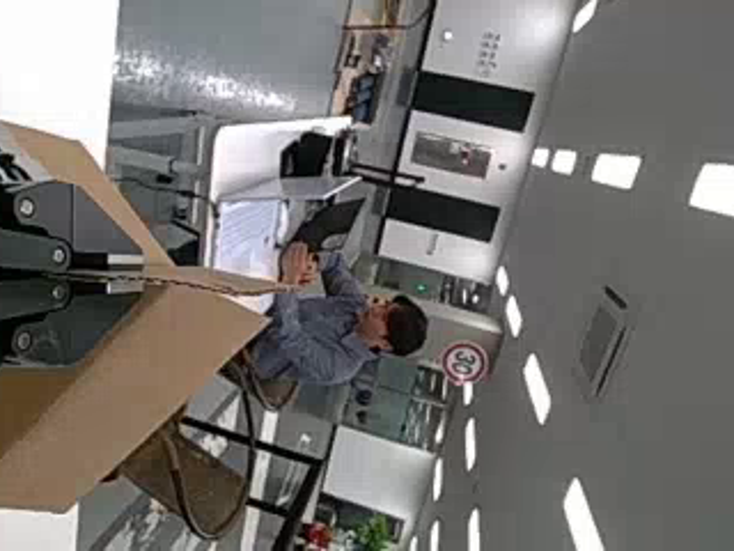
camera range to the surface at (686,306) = 308 centimeters.
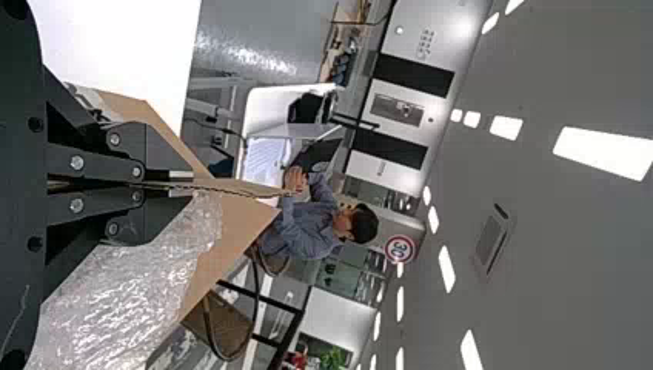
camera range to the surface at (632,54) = 261 centimeters.
